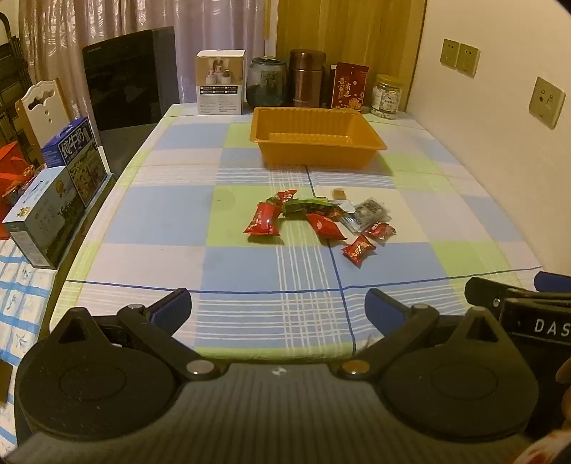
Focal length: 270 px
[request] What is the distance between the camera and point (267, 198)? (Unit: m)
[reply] 0.429 m.
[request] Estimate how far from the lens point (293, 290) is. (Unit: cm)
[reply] 32.2 cm.
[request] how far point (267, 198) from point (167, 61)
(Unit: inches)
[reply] 32.8 in.
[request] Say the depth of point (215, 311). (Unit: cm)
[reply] 29.3 cm.
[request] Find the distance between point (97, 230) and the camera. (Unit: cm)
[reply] 36.7 cm.
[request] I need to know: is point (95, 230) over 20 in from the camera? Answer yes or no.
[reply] No.
